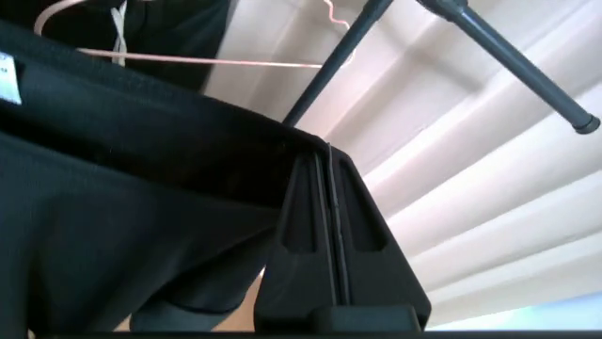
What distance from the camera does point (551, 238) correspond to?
0.776 m

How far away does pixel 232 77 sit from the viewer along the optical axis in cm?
66.5

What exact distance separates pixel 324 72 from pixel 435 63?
294 mm

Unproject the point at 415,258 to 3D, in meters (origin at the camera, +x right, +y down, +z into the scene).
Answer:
(0.361, 0.276, 0.969)

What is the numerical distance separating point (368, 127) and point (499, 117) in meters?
0.257

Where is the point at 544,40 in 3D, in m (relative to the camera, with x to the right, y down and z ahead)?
(0.375, -0.201, 0.470)

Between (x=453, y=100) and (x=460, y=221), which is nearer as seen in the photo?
(x=453, y=100)

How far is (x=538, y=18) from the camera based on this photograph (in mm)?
459

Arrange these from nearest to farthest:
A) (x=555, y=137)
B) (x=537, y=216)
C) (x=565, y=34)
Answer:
(x=565, y=34), (x=555, y=137), (x=537, y=216)

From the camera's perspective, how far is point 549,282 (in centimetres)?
89.8

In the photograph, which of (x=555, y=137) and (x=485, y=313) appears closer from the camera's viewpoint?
(x=555, y=137)

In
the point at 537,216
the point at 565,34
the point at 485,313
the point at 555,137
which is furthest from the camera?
the point at 485,313

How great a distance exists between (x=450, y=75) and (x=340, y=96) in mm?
229

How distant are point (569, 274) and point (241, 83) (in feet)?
3.378

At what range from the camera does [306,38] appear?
604 millimetres

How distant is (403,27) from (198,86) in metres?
0.428

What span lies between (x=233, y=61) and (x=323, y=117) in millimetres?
248

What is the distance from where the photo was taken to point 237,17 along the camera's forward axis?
54.8cm

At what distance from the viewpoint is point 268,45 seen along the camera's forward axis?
2.063 ft

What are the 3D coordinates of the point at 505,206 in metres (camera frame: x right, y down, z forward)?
(0.493, 0.087, 0.738)

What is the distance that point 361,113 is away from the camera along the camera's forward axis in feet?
2.332

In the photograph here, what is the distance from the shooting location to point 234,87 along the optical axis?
0.694 metres
